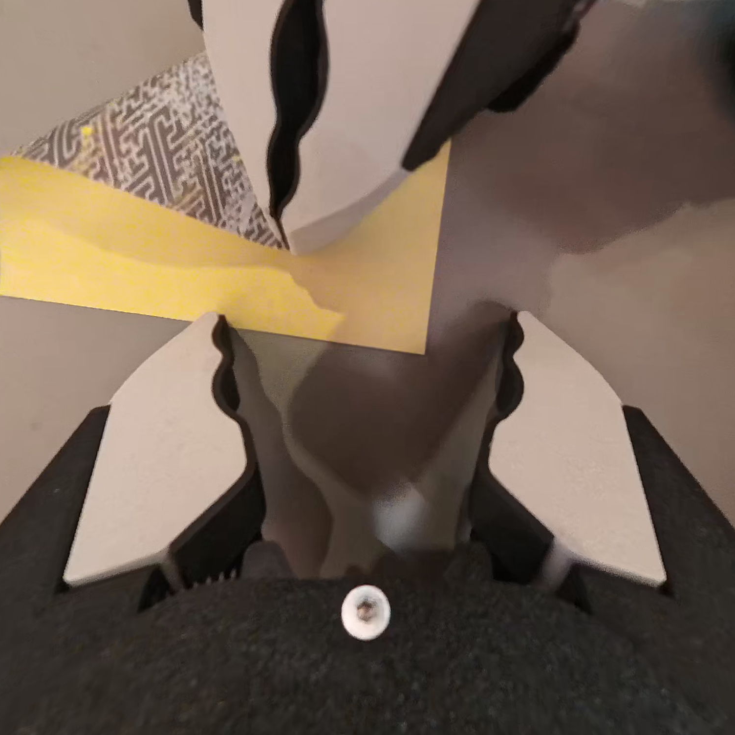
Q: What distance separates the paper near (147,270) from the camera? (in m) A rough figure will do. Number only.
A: 0.14
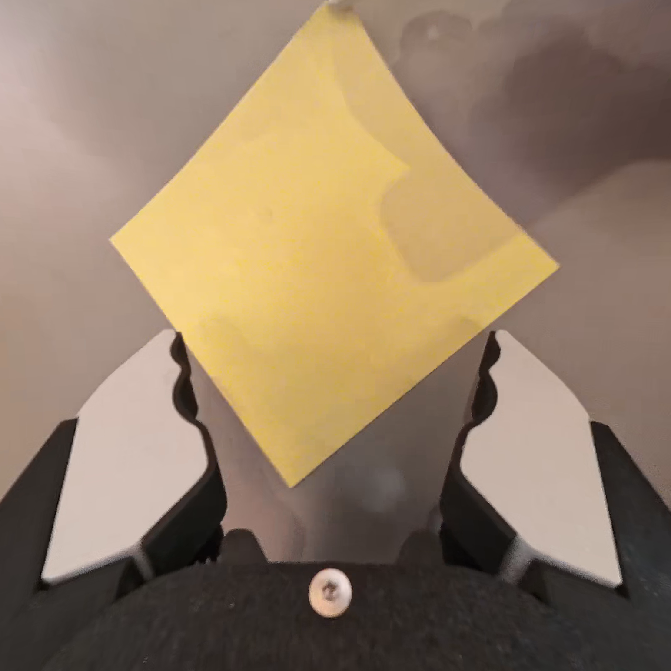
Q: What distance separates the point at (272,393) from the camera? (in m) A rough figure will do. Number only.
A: 0.16
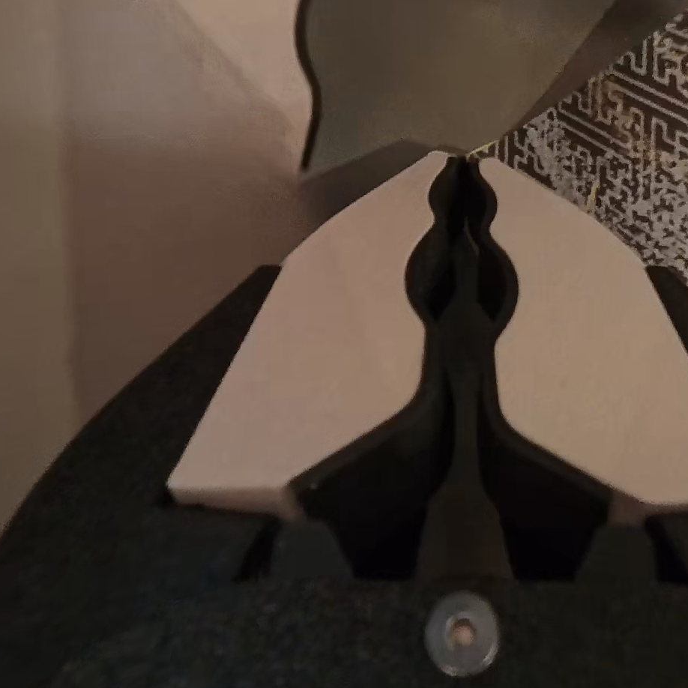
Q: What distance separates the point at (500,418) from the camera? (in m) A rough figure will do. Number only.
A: 0.07
